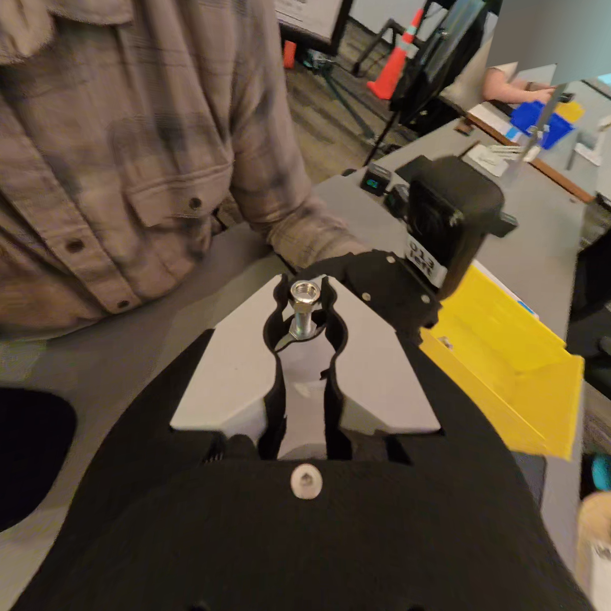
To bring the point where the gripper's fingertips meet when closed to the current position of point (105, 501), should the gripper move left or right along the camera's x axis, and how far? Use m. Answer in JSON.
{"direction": "left", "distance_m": 0.039}

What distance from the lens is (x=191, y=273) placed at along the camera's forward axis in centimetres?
41.7

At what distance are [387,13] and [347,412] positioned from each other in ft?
18.652

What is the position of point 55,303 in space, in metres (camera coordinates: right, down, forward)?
(-0.239, -0.002, 0.245)

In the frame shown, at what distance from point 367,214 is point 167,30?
20.48 inches

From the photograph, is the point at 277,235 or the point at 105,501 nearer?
the point at 105,501

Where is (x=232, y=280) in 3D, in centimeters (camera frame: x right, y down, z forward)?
(-12.4, -4.3, 43.5)

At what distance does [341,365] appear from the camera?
8.1 centimetres

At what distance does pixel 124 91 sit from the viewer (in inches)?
7.54

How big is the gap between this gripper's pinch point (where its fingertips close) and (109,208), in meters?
0.192

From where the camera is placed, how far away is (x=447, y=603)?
37 millimetres

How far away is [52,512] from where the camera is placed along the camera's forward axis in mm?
251

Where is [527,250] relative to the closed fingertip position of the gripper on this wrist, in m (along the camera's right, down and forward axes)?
(0.761, -0.173, 0.728)

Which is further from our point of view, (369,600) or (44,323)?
(44,323)

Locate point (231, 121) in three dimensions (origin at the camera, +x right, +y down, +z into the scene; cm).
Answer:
(-8.0, -20.0, 27.8)

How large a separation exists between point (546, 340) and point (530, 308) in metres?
0.336

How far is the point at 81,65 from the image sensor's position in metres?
0.166

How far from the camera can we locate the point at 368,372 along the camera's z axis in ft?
0.256

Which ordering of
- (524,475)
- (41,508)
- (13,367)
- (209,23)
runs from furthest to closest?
(524,475)
(13,367)
(41,508)
(209,23)

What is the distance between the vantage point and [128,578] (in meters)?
0.038

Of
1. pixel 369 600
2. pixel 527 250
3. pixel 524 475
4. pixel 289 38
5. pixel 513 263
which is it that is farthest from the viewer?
pixel 527 250

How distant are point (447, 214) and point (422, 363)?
0.265 feet

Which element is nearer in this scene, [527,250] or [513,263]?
[513,263]

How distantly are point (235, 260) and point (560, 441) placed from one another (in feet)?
1.826

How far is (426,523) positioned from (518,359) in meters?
0.619

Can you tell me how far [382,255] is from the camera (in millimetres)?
201

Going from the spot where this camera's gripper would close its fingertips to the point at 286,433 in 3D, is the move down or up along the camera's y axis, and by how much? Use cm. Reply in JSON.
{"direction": "down", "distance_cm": 18.7}
